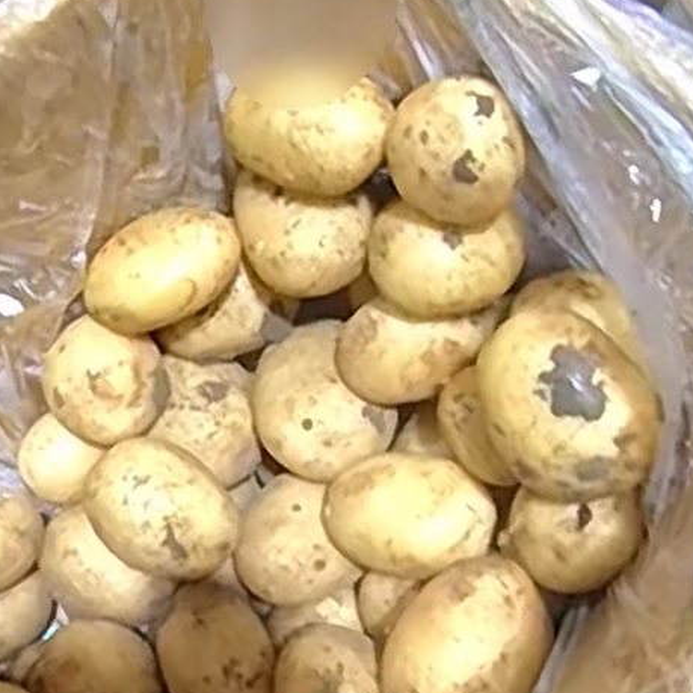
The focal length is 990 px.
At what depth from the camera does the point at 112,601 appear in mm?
566

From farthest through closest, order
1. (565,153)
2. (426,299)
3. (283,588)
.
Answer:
1. (283,588)
2. (426,299)
3. (565,153)

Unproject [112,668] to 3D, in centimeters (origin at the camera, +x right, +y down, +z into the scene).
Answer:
(-13.0, 17.9, 54.3)

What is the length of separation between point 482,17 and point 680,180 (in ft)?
0.386

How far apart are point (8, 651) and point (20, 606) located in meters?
0.027

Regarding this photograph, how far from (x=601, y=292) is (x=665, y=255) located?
4.79 inches

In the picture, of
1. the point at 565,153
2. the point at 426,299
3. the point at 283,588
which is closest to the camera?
the point at 565,153

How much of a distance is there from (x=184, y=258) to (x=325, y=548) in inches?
7.13

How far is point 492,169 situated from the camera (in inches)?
17.88

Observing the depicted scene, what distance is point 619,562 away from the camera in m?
0.470

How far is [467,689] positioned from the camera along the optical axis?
18.27 inches

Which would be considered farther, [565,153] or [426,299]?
[426,299]

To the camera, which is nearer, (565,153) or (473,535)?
(565,153)

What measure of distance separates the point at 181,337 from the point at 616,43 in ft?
0.971

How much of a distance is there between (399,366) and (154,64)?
196 millimetres

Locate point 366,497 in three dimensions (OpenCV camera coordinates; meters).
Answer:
(0.010, 0.080, 0.524)

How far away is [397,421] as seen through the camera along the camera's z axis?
1.960ft

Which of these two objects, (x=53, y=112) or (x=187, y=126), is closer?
(x=53, y=112)

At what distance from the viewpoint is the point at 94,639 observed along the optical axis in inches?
21.63

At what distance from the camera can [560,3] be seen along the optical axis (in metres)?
0.398

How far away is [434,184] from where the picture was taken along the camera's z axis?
45.5 centimetres

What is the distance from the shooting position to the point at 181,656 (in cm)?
54.8

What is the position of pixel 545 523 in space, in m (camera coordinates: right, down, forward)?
(0.095, 0.084, 0.475)
